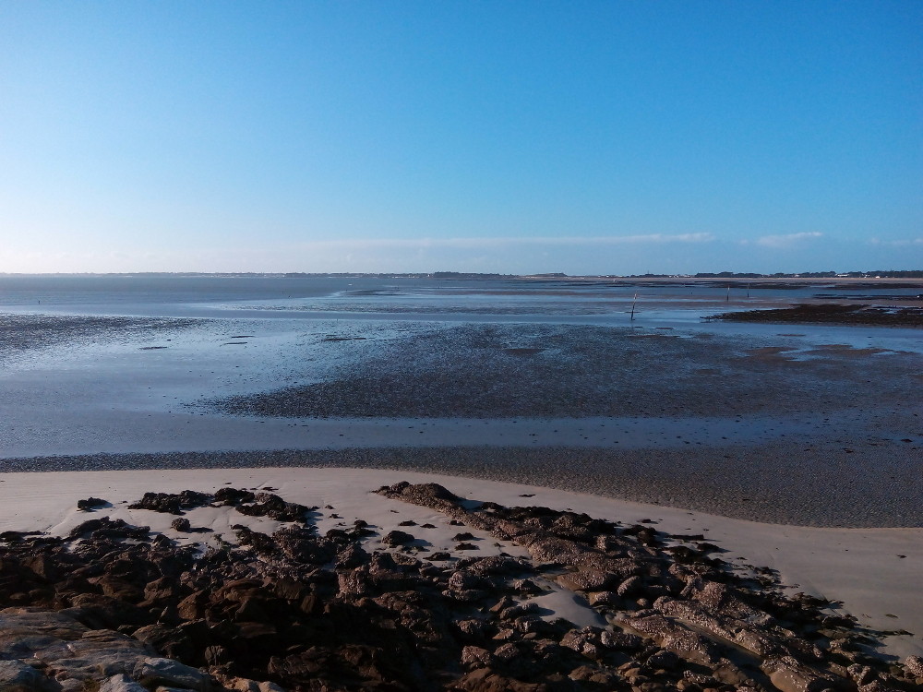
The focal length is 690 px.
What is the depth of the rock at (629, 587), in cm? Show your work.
Endpoints: (617, 587), (643, 587)
Real size ≈ 21.1 cm
Size in the image = 643 - 617 = 26 px
Distance = focal length × real size / size in the image = 690 × 21.1 / 26 = 560.0 cm
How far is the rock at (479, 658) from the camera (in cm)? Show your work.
Endpoints: (460, 657), (492, 657)
Real size ≈ 20.6 cm
Size in the image = 492 - 460 = 32 px
Distance = focal length × real size / size in the image = 690 × 20.6 / 32 = 444.2 cm
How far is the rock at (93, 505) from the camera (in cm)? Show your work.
Endpoints: (76, 509), (108, 502)
Real size ≈ 36.6 cm
Size in the image = √((108 - 76)² + (509 - 502)²) = 33 px
Distance = focal length × real size / size in the image = 690 × 36.6 / 33 = 765.3 cm
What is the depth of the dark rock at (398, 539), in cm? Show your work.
Endpoints: (381, 539), (415, 539)
Real size ≈ 33.4 cm
Size in the image = 415 - 381 = 34 px
Distance = focal length × real size / size in the image = 690 × 33.4 / 34 = 677.8 cm
